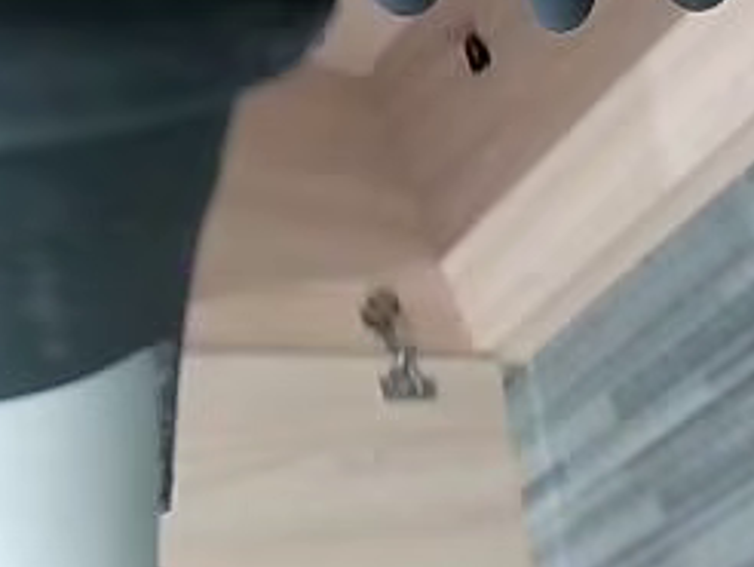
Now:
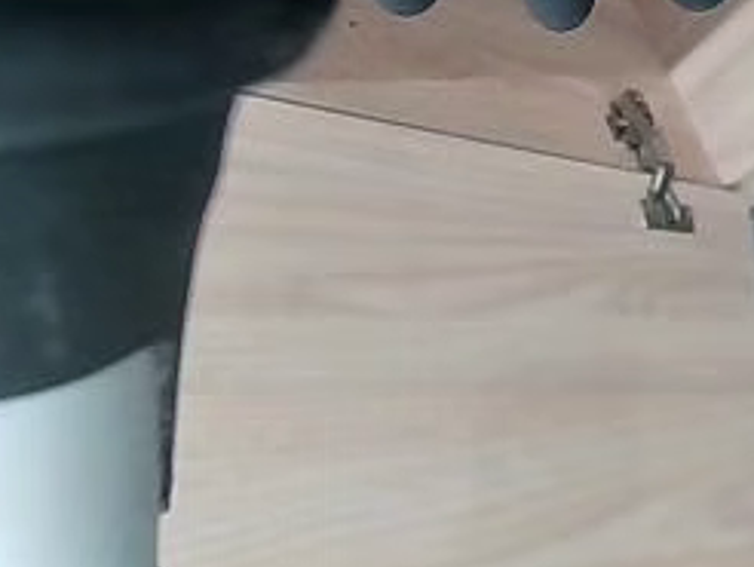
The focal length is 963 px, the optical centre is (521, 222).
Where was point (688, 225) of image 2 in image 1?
[429, 393]
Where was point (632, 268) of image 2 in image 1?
[368, 435]
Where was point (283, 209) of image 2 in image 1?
hidden
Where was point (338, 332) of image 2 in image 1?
hidden
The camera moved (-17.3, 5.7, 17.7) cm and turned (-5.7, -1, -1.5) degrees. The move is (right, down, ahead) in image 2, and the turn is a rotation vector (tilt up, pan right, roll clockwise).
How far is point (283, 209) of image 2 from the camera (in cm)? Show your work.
Match in image 1: hidden, so can't triangulate
Depth by eye ≈ 42.2 cm
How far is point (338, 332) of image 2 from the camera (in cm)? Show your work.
Match in image 1: hidden, so can't triangulate
Depth by eye ≈ 42.7 cm
